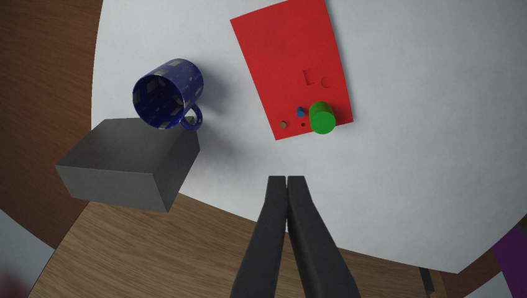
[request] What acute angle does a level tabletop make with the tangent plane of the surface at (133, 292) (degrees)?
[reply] 90°
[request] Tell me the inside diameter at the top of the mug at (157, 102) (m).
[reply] 0.08m
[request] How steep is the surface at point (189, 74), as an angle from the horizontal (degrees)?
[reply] 89°
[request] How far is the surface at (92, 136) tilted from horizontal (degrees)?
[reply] 90°
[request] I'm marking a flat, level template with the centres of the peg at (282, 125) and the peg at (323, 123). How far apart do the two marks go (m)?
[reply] 0.06m
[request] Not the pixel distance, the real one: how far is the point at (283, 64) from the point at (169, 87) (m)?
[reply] 0.19m
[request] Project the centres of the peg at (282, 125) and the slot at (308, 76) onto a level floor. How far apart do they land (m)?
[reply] 0.09m
